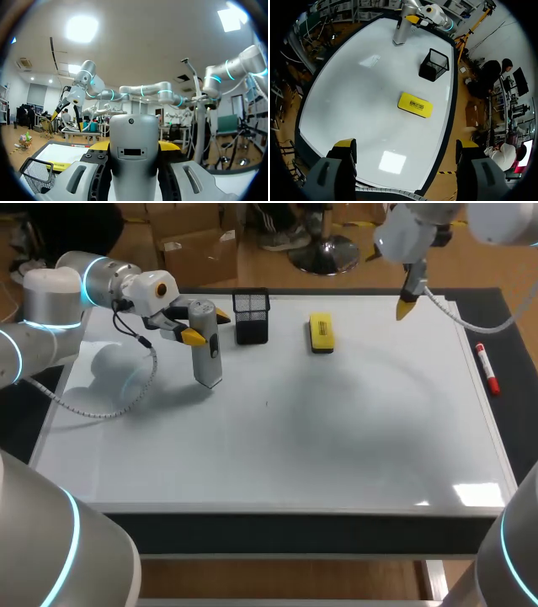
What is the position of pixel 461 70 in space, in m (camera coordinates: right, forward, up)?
(1.235, 1.580, 0.707)

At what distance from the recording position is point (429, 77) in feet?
1.10

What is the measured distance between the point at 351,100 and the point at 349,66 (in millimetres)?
149

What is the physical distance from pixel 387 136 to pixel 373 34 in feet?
1.60

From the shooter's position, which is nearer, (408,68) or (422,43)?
(408,68)

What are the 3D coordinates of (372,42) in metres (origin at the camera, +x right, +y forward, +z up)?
(-0.160, 0.331, 0.289)

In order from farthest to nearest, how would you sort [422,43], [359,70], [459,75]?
[459,75] > [422,43] > [359,70]

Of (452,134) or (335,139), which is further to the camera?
(452,134)

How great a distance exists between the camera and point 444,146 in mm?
287

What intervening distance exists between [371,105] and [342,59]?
0.846 feet

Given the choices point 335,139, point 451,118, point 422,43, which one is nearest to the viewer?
point 335,139

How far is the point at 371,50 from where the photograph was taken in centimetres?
31.7

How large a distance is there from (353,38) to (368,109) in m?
0.40

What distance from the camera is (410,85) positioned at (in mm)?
314

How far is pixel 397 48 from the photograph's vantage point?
1.148 ft

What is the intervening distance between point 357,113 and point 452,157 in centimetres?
149.0

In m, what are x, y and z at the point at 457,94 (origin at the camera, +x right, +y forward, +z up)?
(0.239, 0.366, 0.038)

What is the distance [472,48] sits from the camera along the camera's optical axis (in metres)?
1.54

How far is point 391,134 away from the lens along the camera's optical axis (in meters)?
0.26

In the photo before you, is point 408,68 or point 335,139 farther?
point 408,68

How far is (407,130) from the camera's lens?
10.67 inches

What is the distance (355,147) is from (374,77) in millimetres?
258

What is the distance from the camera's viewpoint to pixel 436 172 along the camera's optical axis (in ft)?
0.83
